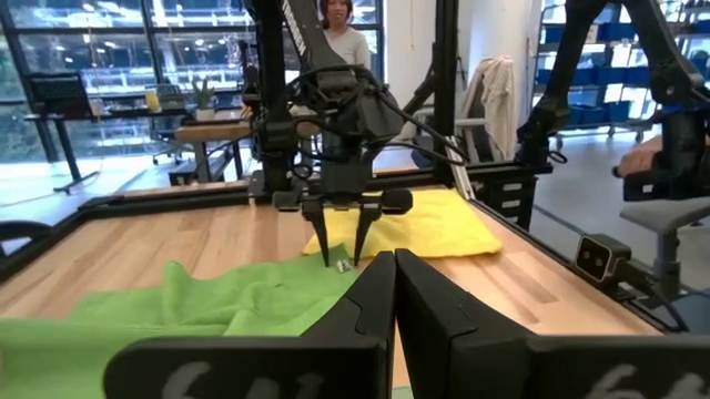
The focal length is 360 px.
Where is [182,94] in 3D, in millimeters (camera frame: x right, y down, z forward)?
(-1659, -1020, 3368)

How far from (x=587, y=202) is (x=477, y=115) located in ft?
3.581

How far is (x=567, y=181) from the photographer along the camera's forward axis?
320.6 centimetres

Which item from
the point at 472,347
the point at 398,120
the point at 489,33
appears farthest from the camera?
the point at 489,33

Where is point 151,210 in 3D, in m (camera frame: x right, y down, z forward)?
(-0.413, 0.015, 0.713)

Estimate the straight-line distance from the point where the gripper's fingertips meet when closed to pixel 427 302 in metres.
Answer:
0.038

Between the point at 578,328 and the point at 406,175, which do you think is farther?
the point at 406,175

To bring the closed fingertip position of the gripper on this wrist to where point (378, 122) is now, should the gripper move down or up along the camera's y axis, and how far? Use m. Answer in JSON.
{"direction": "up", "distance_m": 0.114}

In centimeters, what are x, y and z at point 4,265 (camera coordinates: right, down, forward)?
(-48.8, 8.7, 49.2)

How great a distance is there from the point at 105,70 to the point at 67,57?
0.336 metres

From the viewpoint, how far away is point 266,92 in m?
0.661

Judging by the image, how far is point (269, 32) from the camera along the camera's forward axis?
62.0 cm

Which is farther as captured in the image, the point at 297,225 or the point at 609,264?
the point at 297,225

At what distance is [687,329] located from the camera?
0.335m

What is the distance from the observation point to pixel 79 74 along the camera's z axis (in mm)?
3103

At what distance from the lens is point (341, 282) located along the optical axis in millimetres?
437

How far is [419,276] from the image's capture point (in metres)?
0.085

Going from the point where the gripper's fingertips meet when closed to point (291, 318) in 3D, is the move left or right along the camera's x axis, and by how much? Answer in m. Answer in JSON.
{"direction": "left", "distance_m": 0.080}

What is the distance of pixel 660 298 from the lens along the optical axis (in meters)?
0.358

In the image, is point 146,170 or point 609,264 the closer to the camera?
point 609,264

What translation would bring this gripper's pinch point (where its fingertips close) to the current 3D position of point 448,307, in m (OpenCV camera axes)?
(0.007, 0.001, -0.041)

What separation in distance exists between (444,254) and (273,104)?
41.5 cm

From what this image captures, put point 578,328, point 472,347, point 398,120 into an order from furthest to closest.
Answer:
point 398,120 > point 578,328 > point 472,347

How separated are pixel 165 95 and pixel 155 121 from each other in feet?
1.031

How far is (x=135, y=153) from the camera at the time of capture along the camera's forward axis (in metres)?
3.560

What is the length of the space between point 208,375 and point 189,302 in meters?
0.430

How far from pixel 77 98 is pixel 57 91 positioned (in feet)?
0.531
